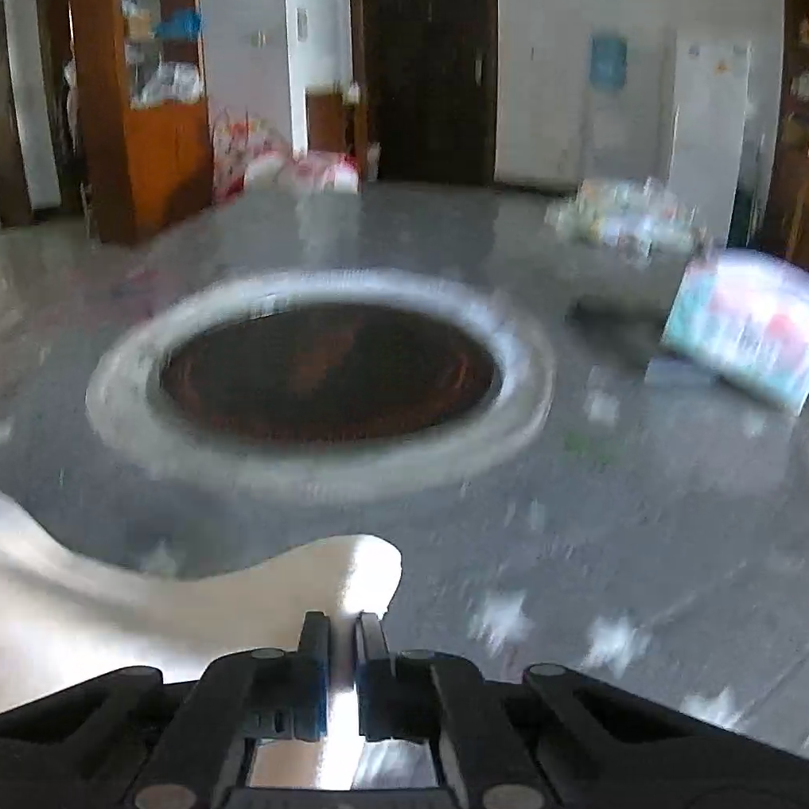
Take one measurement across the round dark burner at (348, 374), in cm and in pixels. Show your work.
Actual size ≈ 22.1 cm
Edges: (161, 374), (495, 374)
Size in the image = 495 - 161 = 334 px
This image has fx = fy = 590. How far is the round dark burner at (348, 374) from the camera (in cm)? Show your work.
Depth = focal length · actual size / size in the image = 590 · 22.1 / 334 = 39.0 cm
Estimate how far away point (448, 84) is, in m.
3.47
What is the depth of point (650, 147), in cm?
304.9
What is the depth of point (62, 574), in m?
0.21
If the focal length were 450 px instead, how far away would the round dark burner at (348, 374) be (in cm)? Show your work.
Depth = focal length · actual size / size in the image = 450 · 22.1 / 334 = 29.8 cm
